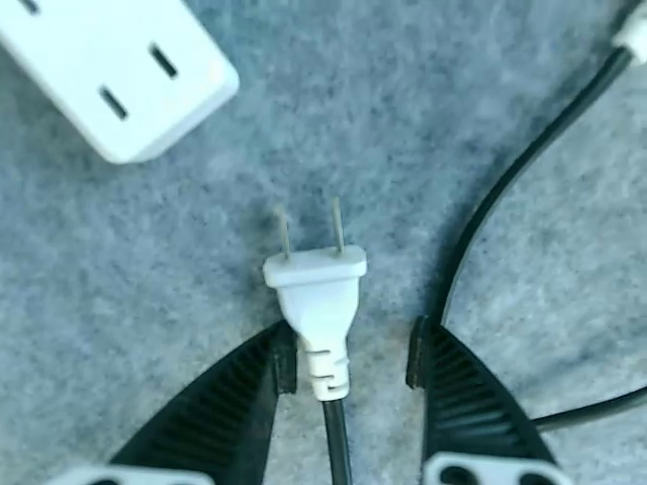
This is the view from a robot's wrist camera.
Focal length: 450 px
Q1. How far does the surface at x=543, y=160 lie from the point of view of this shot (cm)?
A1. 11.2 cm

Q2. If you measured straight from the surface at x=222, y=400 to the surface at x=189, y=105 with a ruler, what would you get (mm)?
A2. 58 mm

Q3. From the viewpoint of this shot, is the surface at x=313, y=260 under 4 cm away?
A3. No

